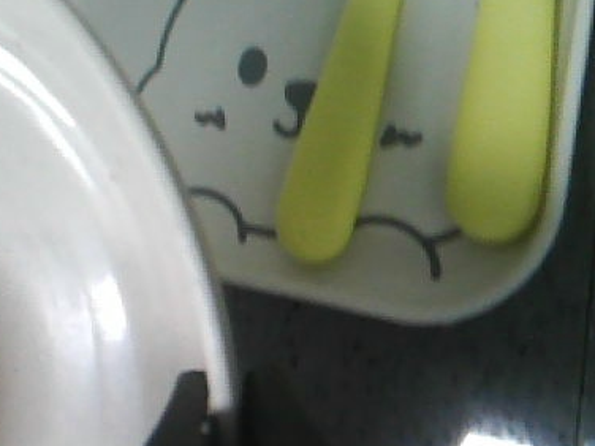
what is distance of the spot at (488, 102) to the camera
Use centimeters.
19.5cm
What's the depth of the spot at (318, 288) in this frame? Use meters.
0.209m
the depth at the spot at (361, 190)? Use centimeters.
20.8cm
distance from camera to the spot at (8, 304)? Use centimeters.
14.0cm
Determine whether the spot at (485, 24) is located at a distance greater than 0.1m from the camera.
yes
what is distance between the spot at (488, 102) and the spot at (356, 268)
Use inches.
2.1in
